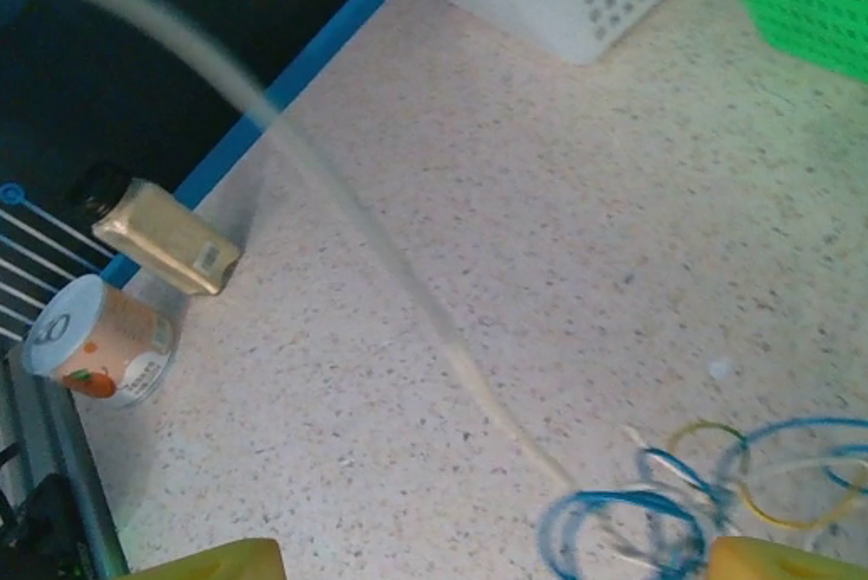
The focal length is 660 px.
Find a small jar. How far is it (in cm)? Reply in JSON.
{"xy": [133, 216], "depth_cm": 41.3}
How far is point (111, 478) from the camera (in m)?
0.428
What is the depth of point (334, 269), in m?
0.419
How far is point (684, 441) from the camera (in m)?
0.256
